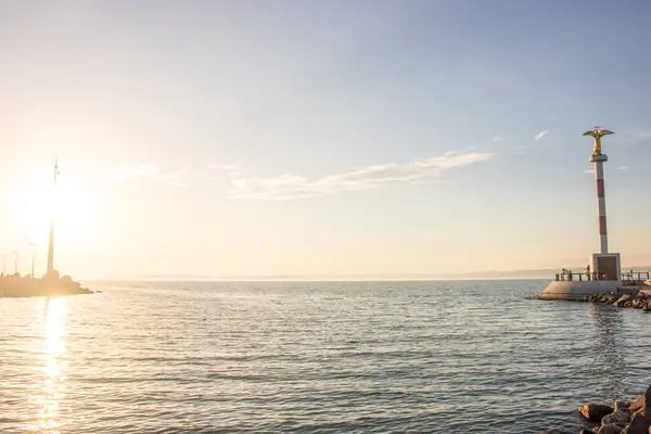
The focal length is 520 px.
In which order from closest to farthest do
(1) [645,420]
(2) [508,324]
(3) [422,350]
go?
(1) [645,420], (3) [422,350], (2) [508,324]

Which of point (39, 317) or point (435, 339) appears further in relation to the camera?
point (39, 317)

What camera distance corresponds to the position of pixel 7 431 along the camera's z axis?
774 inches

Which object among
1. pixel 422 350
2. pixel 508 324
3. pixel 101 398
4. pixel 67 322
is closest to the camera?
pixel 101 398

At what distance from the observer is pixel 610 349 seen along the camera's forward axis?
37.3 meters

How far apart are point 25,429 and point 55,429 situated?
120 centimetres

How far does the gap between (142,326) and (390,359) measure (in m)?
37.5

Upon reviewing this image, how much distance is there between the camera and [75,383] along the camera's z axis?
2777cm

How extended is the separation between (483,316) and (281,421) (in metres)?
54.5

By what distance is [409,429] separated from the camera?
1945cm

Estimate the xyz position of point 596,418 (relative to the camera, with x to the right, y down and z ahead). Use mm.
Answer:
(10653, 7920, 20500)

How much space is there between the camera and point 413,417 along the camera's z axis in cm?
2086

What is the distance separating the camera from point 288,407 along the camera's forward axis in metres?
22.4

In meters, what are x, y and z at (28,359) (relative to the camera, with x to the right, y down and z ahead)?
(-20.67, 9.94, 36.28)

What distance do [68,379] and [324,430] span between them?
56.5 feet

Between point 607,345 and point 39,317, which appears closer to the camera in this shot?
point 607,345

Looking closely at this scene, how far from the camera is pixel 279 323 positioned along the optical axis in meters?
62.3

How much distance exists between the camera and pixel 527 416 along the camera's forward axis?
21125mm

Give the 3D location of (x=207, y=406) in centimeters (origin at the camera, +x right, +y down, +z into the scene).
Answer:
(-513, 825, 2270)

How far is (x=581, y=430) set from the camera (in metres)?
19.2

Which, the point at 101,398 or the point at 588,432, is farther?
the point at 101,398

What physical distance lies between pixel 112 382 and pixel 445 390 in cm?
1741

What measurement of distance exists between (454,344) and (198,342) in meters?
21.4
